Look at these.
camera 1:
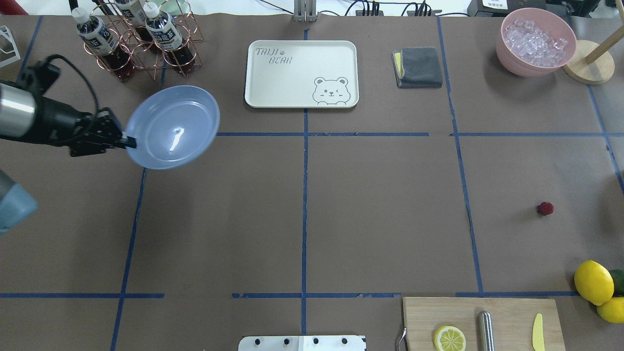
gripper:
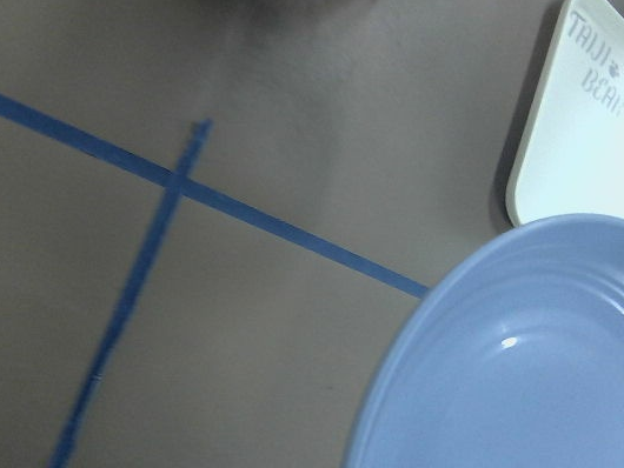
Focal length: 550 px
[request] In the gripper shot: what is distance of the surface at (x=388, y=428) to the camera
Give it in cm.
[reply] The distance from the camera to the surface at (x=388, y=428) is 18.1 cm.
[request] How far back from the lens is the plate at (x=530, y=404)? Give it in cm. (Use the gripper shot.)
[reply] The z-distance from the camera to the plate at (x=530, y=404) is 19.9 cm.
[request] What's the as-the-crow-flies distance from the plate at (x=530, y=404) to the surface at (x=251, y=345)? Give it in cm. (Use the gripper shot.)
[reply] As the crow flies, the plate at (x=530, y=404) to the surface at (x=251, y=345) is 17.1 cm.
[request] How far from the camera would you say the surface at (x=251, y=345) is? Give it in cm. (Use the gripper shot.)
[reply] Judging by eye, the surface at (x=251, y=345) is 32.5 cm from the camera.
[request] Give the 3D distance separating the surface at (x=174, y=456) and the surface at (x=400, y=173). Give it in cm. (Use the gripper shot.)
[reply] The 3D distance between the surface at (x=174, y=456) and the surface at (x=400, y=173) comes to 23.2 cm.
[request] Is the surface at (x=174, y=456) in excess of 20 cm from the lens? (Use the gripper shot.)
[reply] Yes
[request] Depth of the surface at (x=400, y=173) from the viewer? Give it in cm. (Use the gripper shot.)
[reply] Along the camera's viewing axis, the surface at (x=400, y=173) is 38.2 cm out.
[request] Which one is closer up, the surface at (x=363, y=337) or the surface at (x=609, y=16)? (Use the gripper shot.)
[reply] The surface at (x=363, y=337) and the surface at (x=609, y=16) differ in depth, and the closer of them is the surface at (x=363, y=337).
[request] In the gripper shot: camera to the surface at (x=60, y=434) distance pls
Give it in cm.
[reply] The distance between the lens and the surface at (x=60, y=434) is 27.0 cm.
